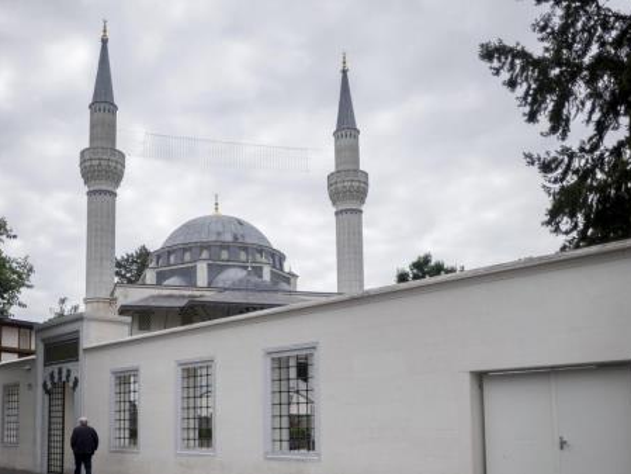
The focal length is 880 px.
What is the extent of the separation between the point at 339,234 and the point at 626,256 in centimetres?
4043

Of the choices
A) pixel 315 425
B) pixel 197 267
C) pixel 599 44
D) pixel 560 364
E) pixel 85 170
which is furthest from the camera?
pixel 197 267

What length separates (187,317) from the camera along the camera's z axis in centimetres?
4883

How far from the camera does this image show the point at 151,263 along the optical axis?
65999 millimetres

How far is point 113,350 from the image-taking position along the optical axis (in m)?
17.9

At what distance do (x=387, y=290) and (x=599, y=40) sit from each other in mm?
6584

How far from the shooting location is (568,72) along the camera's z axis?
49.8ft

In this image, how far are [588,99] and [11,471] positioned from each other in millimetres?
14835

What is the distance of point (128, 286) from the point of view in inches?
2119

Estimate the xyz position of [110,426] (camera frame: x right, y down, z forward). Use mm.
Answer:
(-4119, 3809, 17567)

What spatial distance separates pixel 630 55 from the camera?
45.8ft

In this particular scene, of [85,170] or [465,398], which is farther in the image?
[85,170]

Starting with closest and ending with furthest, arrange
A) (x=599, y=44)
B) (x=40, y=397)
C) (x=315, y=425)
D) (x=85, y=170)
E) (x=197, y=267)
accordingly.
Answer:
(x=315, y=425) < (x=599, y=44) < (x=40, y=397) < (x=85, y=170) < (x=197, y=267)

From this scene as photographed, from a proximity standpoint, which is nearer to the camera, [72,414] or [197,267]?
[72,414]

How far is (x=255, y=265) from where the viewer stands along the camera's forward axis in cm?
6439

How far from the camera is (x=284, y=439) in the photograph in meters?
13.5

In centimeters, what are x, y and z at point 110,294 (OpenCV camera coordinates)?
(-1019, 286, 4346)

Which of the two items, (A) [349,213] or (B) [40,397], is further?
(A) [349,213]

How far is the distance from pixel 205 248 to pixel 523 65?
49759mm

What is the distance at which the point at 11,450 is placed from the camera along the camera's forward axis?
71.2 feet

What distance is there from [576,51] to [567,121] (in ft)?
4.02

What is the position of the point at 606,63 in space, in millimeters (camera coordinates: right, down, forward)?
(4777, -2839, 14457)

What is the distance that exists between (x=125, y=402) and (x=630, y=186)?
10.3m
